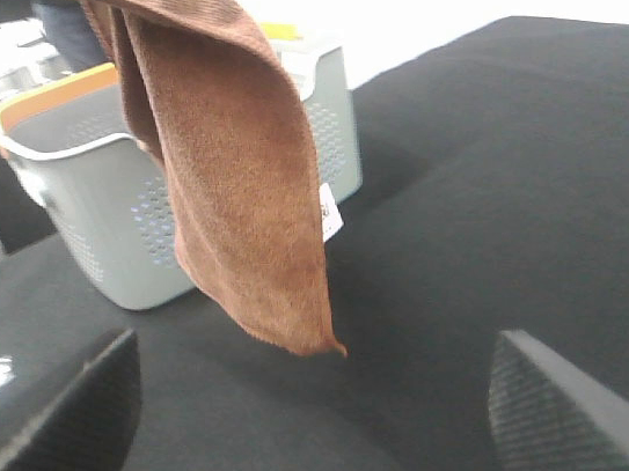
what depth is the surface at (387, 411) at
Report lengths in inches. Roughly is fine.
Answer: 15 in
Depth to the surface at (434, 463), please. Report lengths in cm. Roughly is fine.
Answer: 35 cm
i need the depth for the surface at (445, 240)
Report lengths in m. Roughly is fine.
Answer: 0.50 m
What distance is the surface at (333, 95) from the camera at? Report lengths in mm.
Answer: 501 mm
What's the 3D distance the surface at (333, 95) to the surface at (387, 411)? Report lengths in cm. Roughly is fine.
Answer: 27 cm
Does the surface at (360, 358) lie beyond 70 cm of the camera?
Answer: No
